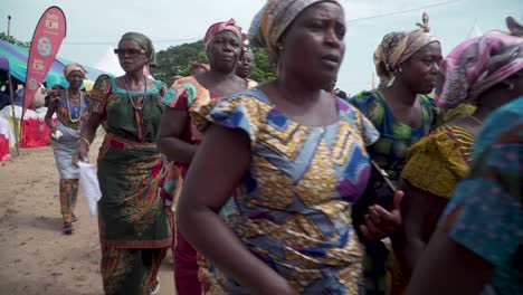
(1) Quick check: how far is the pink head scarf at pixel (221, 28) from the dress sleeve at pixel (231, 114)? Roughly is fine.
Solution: 1.2m
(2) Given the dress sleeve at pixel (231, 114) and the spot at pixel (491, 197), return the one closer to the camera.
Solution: the spot at pixel (491, 197)
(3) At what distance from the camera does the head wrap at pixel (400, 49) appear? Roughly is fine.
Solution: 2.9m
